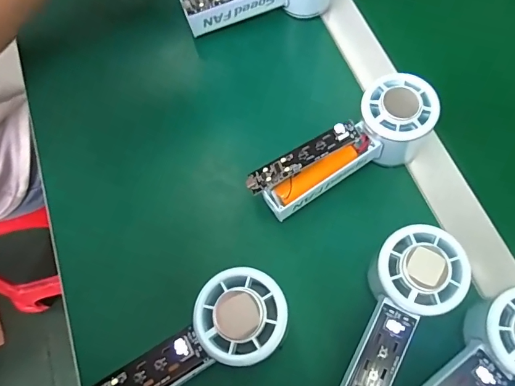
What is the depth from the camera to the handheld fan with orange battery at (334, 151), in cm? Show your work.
Edges: (270, 210), (434, 89)
Real size across the line of sight: about 16.2 cm
Size in pixels = sqrt((434 - 270)^2 + (210 - 89)^2) = 204 px
Focal length: about 410 px
Distance from the camera = focal length * real size / size in pixels = 410 * 16.2 / 204 = 32.6 cm
